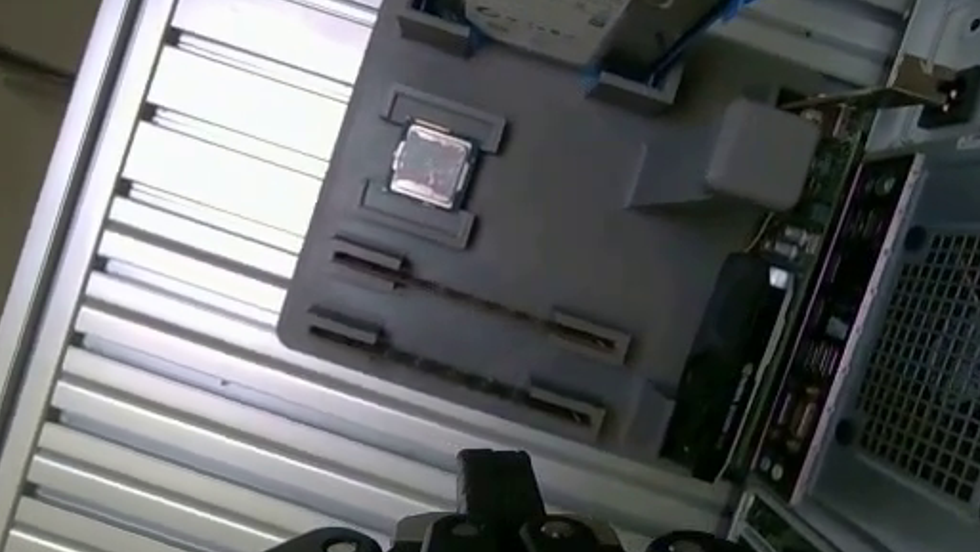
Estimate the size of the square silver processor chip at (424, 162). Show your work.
Real span ≈ 3.6 cm
Edges: (394, 152), (468, 177)
Span in pixels = √((468 - 394)² + (177 - 152)²) = 78 px
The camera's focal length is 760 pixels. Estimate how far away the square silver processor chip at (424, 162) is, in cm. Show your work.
Distance from the camera = focal length · real span / span in pixels = 760 · 3.6 / 78 = 35.1 cm
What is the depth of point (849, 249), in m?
0.340
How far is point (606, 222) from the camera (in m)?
0.361
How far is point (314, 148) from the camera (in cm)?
37.0
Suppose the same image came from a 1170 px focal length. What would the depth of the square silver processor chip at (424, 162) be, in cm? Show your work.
Distance from the camera = focal length · real span / span in pixels = 1170 · 3.6 / 78 = 54.0 cm
